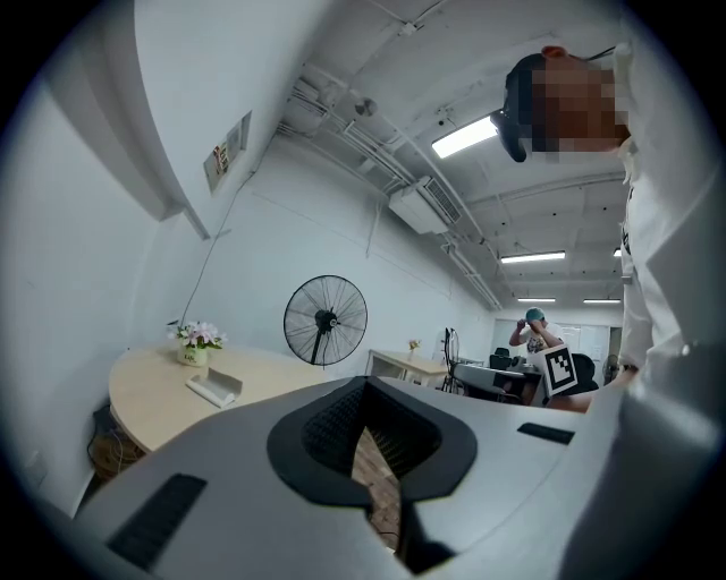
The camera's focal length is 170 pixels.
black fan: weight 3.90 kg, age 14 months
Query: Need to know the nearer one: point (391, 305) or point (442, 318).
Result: point (391, 305)
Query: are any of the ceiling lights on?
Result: yep, they're on
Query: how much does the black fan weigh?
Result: the black fan weighs 3.90 kg.
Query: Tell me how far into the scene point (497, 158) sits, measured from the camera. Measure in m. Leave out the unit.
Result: 1.69
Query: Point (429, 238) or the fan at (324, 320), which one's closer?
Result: fan at (324, 320)
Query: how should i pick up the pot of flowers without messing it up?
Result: hold it gently around the pot and keep it upright so the flowers don't get crushed.
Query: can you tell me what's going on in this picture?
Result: it's a fisheye view of a white room with tables, a big black fan and exposed ceiling pipes, with one person close by on the right and another in the background.
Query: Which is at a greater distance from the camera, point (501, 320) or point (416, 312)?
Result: point (501, 320)
